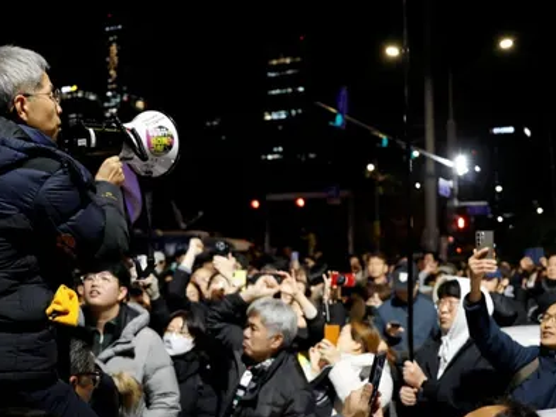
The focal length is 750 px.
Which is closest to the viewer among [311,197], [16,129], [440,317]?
[16,129]

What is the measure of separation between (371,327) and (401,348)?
198 cm

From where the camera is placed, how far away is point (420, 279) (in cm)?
1124

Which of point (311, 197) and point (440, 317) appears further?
point (311, 197)

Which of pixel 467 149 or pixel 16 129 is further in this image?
pixel 467 149

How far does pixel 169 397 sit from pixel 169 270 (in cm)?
859

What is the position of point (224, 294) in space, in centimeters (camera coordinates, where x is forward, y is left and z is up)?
(649, 47, -75)

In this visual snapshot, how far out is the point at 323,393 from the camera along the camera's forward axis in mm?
5211

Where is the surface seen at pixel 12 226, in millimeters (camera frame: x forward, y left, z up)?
(2647, 955, -66)

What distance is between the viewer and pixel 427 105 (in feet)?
47.5

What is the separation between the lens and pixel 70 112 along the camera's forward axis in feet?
10.4

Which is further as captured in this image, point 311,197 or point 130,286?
point 311,197

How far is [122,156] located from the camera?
10.4 ft

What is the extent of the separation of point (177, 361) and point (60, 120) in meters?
3.14

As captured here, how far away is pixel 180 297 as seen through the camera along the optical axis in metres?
9.00

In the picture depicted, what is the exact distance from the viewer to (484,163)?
2636 centimetres

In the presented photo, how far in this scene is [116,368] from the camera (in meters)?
4.87

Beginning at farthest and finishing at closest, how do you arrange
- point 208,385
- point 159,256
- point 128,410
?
point 159,256
point 208,385
point 128,410

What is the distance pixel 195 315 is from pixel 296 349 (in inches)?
37.2

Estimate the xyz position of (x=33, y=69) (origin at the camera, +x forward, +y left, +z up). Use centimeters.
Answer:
(291, 96, 54)

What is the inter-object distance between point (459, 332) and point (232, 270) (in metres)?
2.48

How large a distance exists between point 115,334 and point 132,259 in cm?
216

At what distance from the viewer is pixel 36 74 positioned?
291 centimetres
